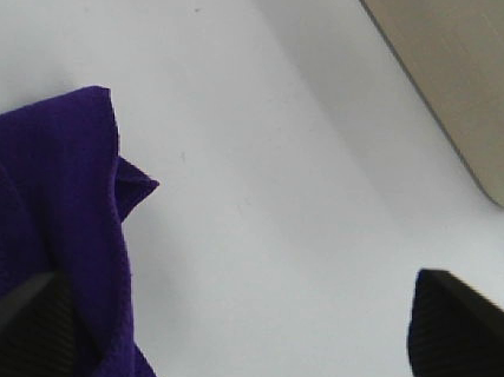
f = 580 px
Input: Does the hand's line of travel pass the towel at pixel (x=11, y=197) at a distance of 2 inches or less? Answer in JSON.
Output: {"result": false}
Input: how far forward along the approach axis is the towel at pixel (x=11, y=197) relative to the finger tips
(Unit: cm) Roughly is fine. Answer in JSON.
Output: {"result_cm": 10}
